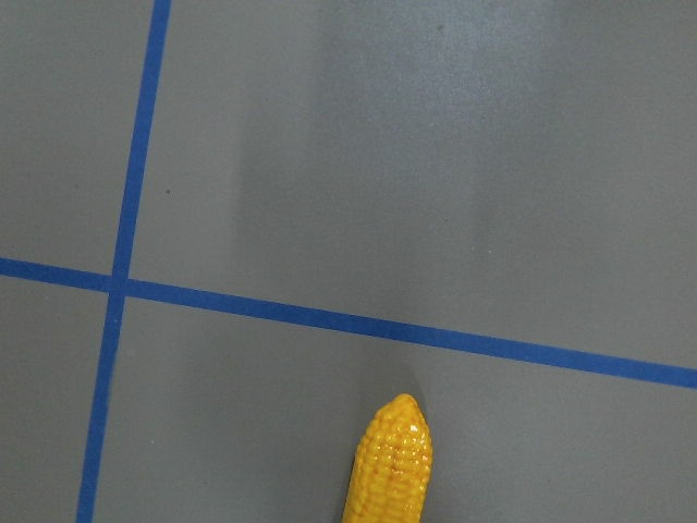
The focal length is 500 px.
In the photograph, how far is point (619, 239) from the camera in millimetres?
263

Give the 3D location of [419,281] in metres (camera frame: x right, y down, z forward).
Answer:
(0.038, 0.012, 0.272)

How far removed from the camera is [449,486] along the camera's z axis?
0.272m

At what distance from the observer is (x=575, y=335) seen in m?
0.265

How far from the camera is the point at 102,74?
0.286 meters

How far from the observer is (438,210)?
0.271 meters

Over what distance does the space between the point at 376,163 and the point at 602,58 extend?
0.427 feet

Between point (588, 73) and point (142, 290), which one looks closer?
point (588, 73)

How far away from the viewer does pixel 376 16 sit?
0.893 feet

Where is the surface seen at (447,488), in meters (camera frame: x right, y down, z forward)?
(0.053, 0.124, 0.272)

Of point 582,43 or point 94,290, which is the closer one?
point 582,43

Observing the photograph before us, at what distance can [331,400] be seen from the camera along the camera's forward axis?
0.277 metres

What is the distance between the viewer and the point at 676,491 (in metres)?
0.262

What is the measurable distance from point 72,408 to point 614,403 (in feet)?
0.988

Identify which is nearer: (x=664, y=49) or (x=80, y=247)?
(x=664, y=49)

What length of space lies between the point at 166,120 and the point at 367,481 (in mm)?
220

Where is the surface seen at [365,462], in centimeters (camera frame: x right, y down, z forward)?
(0.8, 9.8, 24.3)

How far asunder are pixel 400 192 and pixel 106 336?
0.610 feet

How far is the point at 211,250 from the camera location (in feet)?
0.924

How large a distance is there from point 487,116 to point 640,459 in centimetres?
19.8

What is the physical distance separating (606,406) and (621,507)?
54 mm
